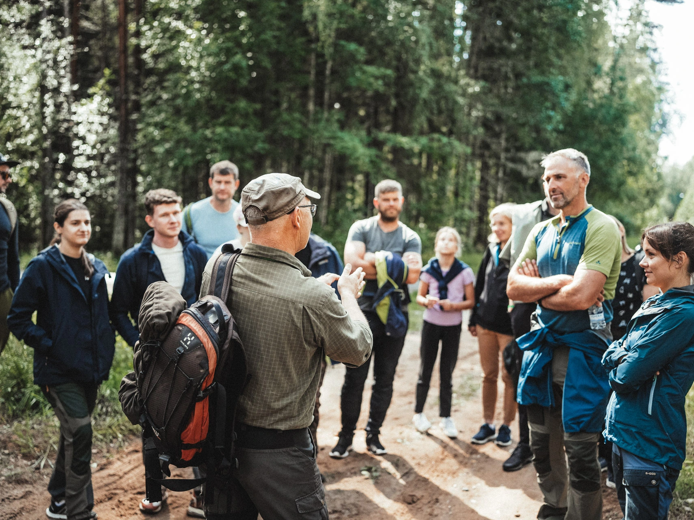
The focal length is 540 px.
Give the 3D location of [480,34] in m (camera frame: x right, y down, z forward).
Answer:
(4.70, -7.92, 18.87)

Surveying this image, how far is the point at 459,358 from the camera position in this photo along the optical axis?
26.6 ft

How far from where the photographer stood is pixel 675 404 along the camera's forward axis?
263cm

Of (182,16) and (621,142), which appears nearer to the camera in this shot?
(182,16)

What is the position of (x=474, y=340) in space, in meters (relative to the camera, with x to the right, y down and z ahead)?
(2.20, 1.39, 9.27)

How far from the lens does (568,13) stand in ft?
62.0

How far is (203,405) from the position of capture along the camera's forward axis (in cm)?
201

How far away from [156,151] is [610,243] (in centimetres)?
1328

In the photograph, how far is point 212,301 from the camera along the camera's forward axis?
2.09 m

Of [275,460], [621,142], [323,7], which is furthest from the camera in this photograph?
[621,142]

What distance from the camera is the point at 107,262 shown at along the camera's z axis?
14.1m

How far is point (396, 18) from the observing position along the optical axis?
14976 mm

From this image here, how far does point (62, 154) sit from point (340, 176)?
808 cm

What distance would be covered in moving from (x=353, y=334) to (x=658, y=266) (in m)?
1.68

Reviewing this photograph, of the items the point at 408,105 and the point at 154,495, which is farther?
the point at 408,105

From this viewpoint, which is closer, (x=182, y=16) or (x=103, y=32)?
(x=182, y=16)

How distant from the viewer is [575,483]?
3.34 m

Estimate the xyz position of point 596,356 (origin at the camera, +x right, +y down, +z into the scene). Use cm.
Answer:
(157, 61, 338)

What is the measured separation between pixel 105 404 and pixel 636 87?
83.7ft

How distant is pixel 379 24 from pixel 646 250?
1405cm

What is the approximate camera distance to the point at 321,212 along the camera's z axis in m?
16.4

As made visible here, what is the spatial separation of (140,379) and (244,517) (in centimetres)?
74

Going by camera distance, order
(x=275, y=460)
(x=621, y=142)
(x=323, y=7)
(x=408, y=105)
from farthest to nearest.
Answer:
1. (x=621, y=142)
2. (x=408, y=105)
3. (x=323, y=7)
4. (x=275, y=460)
